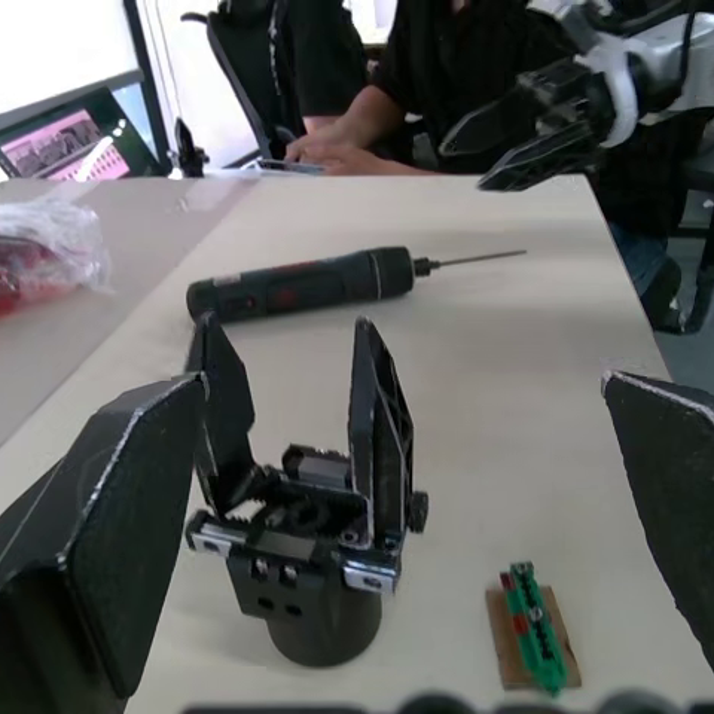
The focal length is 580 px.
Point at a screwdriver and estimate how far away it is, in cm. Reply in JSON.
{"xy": [380, 274], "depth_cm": 42.9}
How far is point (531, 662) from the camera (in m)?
0.206
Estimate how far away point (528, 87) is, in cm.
38.1
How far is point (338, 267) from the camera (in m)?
0.432
